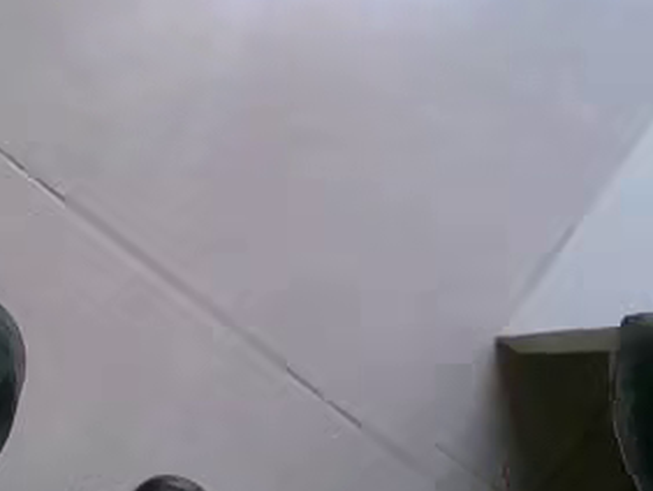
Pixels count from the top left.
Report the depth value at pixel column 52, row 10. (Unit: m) 0.645 m
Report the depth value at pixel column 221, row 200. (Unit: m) 0.647 m
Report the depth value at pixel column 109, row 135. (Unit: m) 0.642 m
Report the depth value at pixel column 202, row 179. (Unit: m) 0.647 m
